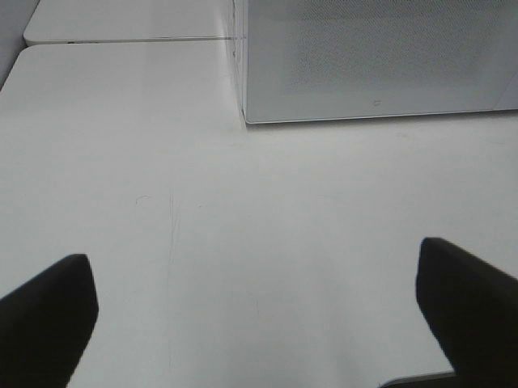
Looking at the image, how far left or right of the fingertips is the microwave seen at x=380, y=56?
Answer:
Roughly 15.0 cm right.
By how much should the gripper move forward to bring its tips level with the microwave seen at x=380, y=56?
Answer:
Roughly 38.7 cm.
